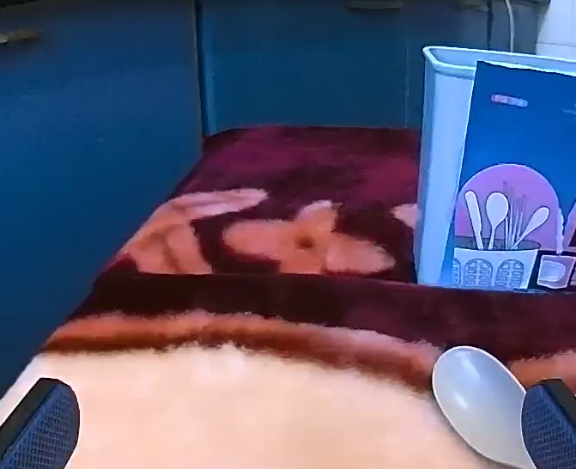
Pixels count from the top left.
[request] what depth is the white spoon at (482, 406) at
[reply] 6.7 in
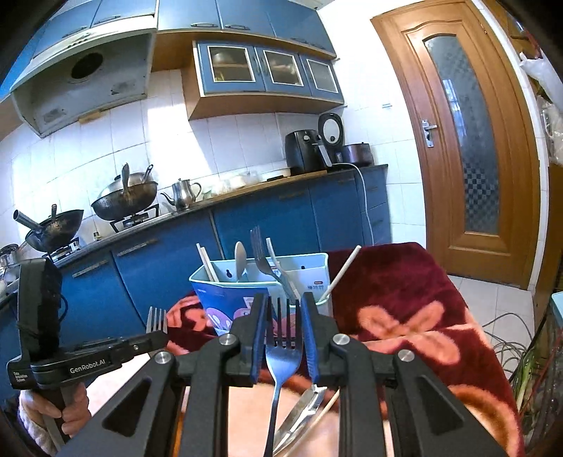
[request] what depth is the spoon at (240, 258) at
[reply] 11.5 in
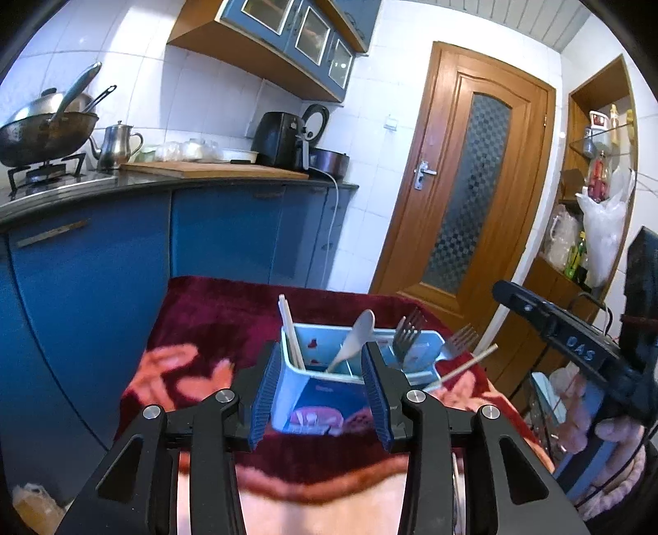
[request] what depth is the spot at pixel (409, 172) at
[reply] 52.5 in
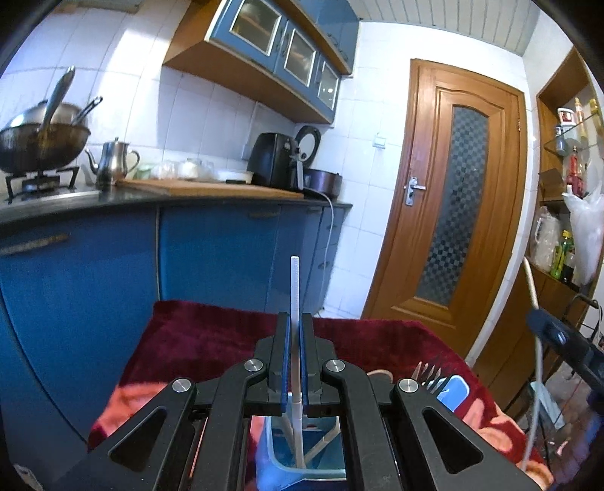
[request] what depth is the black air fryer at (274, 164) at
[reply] 39.9 in
